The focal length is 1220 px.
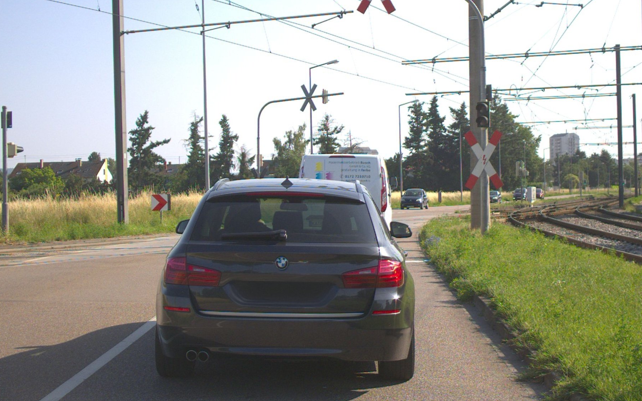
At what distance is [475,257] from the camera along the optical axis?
1823 cm

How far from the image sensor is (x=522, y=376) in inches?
367

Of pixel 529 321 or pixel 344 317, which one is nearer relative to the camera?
pixel 344 317

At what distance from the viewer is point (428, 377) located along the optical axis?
9314mm

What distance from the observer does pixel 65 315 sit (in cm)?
1285

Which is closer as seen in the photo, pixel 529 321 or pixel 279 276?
pixel 279 276

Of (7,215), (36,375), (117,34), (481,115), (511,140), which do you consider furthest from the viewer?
(117,34)

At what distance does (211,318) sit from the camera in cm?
789

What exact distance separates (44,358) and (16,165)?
20.5m

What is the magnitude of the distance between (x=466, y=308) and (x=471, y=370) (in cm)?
450

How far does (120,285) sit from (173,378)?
7.96 m

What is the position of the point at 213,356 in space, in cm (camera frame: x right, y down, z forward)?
(-70, 102, 805)

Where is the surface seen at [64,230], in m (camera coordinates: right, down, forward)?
(-6.94, 0.81, 33.11)

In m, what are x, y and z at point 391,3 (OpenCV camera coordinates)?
(1.48, -4.11, 25.57)

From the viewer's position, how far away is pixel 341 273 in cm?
791

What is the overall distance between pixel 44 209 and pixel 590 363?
27042mm

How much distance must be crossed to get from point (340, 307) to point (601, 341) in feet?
8.04

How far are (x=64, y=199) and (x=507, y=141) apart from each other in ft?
50.7

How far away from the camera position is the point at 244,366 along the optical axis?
7.84 meters

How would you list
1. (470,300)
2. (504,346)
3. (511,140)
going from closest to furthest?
(504,346) → (470,300) → (511,140)

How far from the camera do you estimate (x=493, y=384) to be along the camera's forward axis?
8882mm

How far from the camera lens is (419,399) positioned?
832 cm

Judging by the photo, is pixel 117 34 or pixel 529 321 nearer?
pixel 529 321
